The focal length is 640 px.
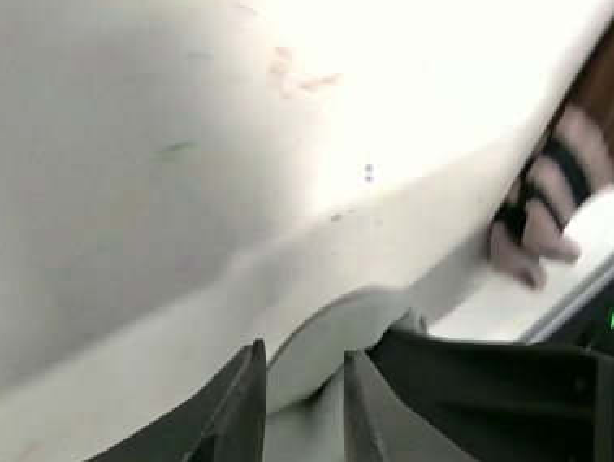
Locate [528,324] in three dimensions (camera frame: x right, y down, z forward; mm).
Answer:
(131, 55, 367)

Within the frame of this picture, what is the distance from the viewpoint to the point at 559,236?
264 millimetres

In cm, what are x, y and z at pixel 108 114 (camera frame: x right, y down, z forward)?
(-3.7, -2.2, 12.3)

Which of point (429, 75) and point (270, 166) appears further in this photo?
point (429, 75)

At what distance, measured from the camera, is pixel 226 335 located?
17.9 cm

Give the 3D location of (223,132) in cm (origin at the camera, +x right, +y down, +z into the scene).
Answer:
(-1.8, -2.2, 14.4)

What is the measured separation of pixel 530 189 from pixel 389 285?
0.241 ft

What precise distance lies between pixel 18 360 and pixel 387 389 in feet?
0.26

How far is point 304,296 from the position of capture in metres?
0.20

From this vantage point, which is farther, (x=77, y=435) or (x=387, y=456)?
(x=77, y=435)

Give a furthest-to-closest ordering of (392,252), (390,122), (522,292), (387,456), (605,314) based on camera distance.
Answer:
(605,314) > (522,292) > (392,252) > (390,122) > (387,456)

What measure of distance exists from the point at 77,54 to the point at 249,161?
50 mm

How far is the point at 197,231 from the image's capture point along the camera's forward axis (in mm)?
153

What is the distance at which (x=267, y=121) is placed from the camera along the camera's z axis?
0.15m

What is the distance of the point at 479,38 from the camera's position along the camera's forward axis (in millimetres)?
193

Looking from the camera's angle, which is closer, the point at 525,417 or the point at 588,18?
the point at 525,417

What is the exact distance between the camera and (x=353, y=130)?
17.4cm

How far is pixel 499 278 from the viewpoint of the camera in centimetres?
29.9

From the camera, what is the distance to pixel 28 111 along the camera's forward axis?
11.3 cm

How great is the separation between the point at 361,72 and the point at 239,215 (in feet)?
0.16

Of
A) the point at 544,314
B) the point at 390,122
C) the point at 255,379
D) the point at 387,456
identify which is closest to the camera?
the point at 387,456

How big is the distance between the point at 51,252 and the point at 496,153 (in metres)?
0.17

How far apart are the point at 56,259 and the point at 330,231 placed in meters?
0.08
